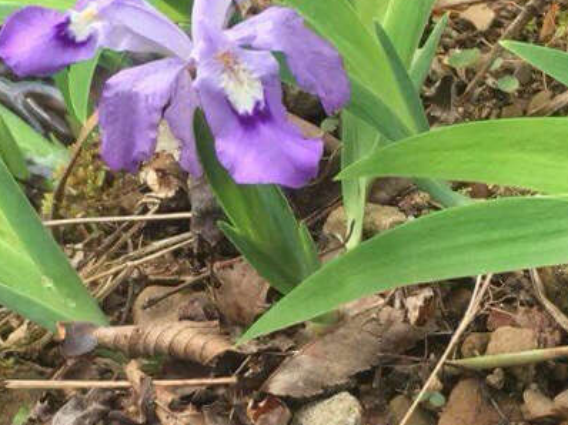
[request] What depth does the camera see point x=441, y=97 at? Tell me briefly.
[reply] Measured from the camera, point x=441, y=97 is 36.2cm away.
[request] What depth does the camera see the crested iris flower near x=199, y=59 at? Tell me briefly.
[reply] Measured from the camera, the crested iris flower near x=199, y=59 is 27.0cm away.
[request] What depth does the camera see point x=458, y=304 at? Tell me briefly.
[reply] Measured from the camera, point x=458, y=304 is 30.9cm away.
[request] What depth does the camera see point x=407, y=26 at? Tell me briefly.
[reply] Measured from the camera, point x=407, y=26 is 32.3cm away.
